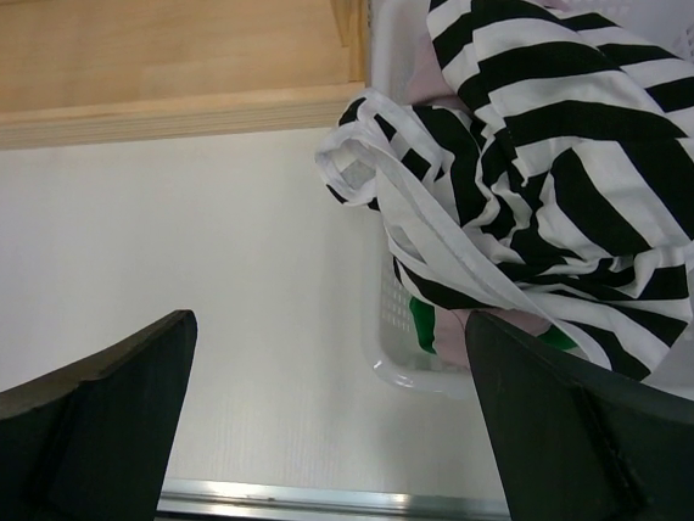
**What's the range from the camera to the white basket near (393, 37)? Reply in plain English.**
Its depth is about 410 mm.

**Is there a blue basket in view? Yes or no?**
no

